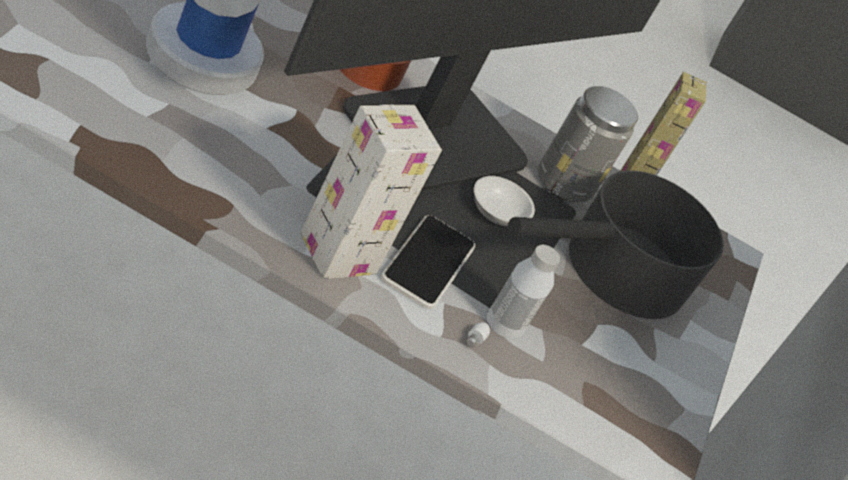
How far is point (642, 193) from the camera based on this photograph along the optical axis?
1.951 m

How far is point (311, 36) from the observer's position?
65.29 inches

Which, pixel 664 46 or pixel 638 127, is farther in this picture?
pixel 664 46

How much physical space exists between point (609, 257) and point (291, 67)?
45.6 cm

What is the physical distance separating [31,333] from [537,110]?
134.0 centimetres

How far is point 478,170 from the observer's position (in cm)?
194.0

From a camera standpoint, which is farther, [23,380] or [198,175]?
[23,380]

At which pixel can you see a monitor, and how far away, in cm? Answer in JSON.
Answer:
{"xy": [458, 65], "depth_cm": 188.9}

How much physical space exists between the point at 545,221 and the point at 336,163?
0.834ft

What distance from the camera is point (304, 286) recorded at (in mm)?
1681

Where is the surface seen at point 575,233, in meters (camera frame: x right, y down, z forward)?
(0.177, -0.008, 1.771)

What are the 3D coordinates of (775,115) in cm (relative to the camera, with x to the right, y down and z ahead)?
(84.1, -29.8, 362.8)

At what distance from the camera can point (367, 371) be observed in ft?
8.192

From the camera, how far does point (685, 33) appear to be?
12.283 feet

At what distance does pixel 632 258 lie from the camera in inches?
71.54

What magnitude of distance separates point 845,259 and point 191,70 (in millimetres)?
1913

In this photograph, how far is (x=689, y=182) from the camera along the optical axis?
3.275 m

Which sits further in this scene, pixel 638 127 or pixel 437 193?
pixel 638 127
